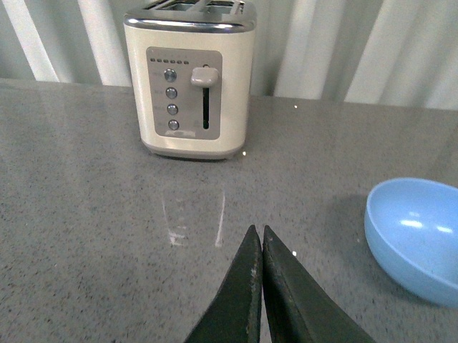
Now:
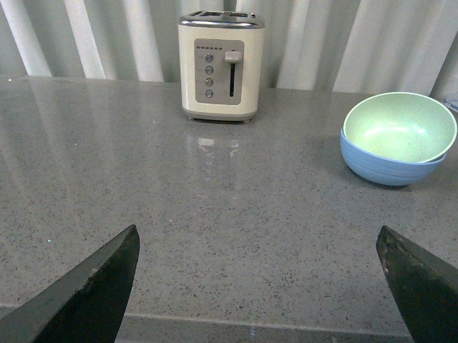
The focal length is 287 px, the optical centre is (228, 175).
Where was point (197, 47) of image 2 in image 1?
[151, 60]
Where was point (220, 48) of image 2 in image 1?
[186, 61]
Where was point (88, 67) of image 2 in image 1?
[36, 66]
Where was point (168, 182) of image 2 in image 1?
[90, 296]
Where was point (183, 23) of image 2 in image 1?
[130, 22]
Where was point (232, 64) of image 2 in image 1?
[205, 88]
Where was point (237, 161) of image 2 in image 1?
[208, 243]
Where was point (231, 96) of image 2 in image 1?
[205, 128]
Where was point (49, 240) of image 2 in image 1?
out of view
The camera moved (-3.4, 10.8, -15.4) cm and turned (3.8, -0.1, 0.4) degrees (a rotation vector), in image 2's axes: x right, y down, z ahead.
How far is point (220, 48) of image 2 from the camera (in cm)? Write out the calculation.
In image 1: (186, 61)
Lens distortion: small
With the camera's turn undone = (186, 61) rotated by (-3.8, 0.1, -0.4) degrees = (187, 83)
Shift in y = 83 − 48 = 35 px
Pixels from centre = 83 − 175 = -92 px
Depth = (focal length × move down − pixels from centre × move ahead) ÷ shift = (287 × 10.8 − (-92) × (-15.4)) ÷ 35 = (3099.6 − 1416.8) ÷ 35 = 1682.8 ÷ 35 = 48.1 cm
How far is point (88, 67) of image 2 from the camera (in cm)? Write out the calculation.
In image 1: (36, 66)
Lens distortion: small
With the camera's turn undone = (36, 66) rotated by (-3.8, 0.1, -0.4) degrees = (40, 89)
Shift in x = 40 − 88 = -48 px
Pixels from centre = 40 − 228 = -188 px
Depth = (focal length × move right − pixels from centre × move ahead) ÷ shift = (287 × (-3.4) − (-188) × (-15.4)) ÷ (-48) = (-975.8 − 2895.2) ÷ (-48) = -3871 ÷ (-48) = 80.6 cm
